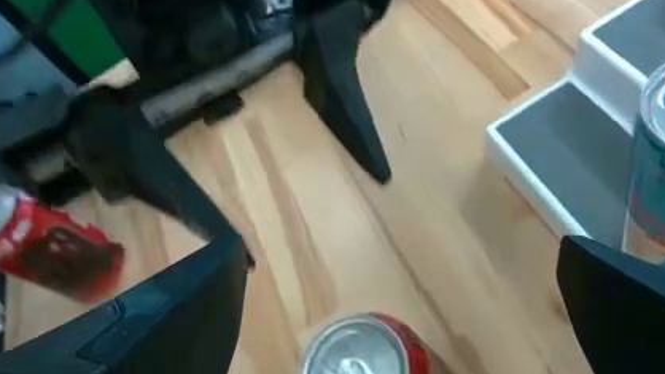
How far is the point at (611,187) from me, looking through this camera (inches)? Around 12.3 inches
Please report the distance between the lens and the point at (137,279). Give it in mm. Around 490 millimetres
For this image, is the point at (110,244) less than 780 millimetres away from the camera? Yes
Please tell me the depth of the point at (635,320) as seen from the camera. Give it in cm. Around 7.9 centimetres
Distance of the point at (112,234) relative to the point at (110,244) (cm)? Around 4.7 centimetres
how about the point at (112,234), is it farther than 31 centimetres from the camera Yes
